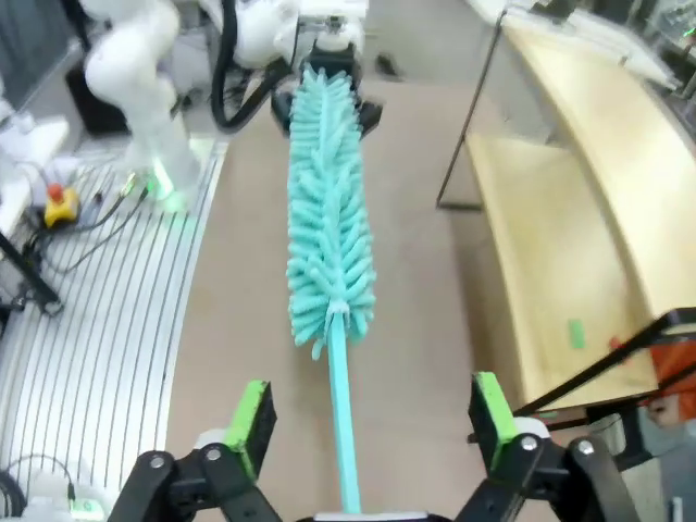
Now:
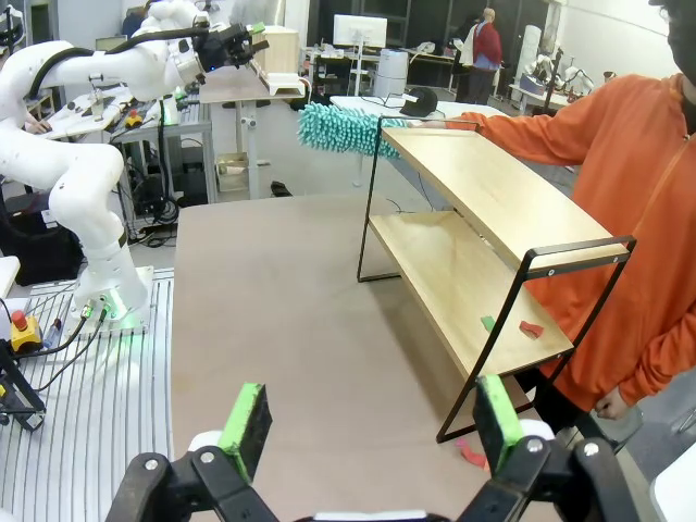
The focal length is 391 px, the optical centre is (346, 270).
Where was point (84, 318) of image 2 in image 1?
[121, 196]
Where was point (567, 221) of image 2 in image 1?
out of view
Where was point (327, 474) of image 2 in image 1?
[332, 446]
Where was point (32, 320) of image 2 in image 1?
[71, 193]
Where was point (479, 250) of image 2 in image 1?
[590, 217]
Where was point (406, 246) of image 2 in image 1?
[502, 187]
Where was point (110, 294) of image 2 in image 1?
[154, 171]
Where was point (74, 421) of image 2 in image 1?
[94, 309]
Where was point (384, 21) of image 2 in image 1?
out of view
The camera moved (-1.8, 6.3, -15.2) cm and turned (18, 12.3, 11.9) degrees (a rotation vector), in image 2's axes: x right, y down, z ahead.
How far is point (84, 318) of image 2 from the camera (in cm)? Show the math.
In image 1: (121, 196)
Lens distortion: too large to triangulate
Depth by eye ≈ 77.4 cm
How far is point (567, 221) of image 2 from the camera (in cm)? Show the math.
In image 1: out of view, so can't triangulate
Depth by eye ≈ 44.6 cm
